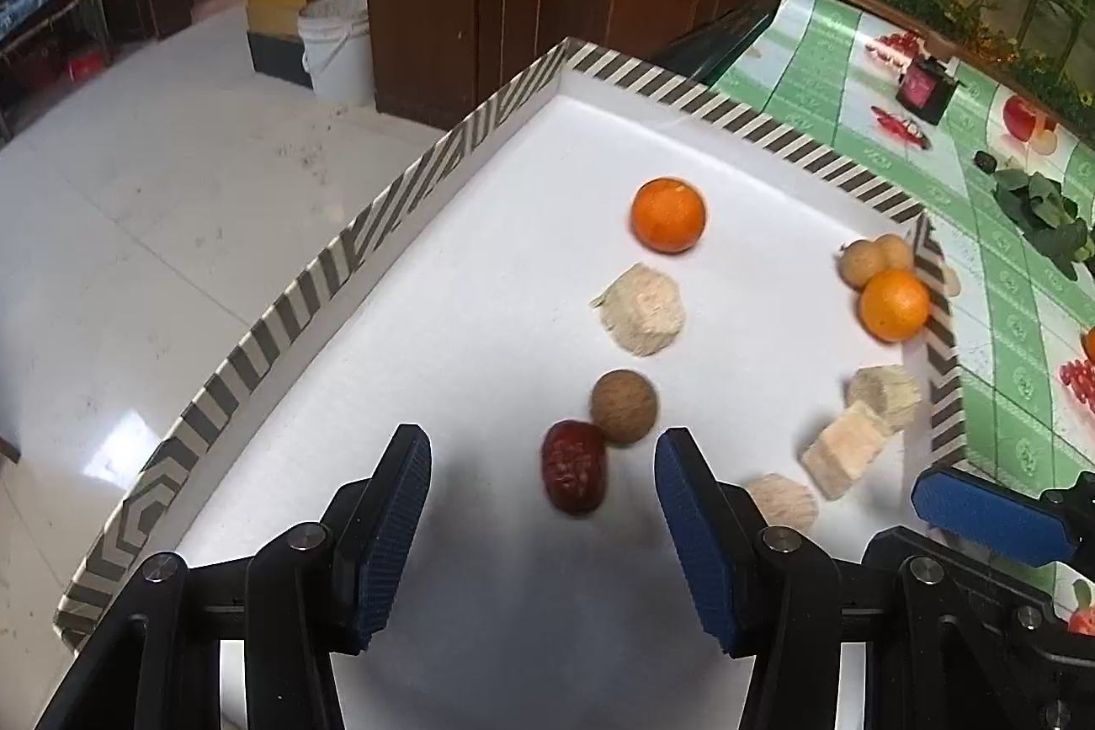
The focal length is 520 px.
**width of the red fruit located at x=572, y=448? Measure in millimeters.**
It measures about 18mm.

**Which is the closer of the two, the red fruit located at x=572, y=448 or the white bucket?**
The red fruit is nearer.

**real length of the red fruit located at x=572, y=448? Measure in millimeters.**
Maybe 27mm.

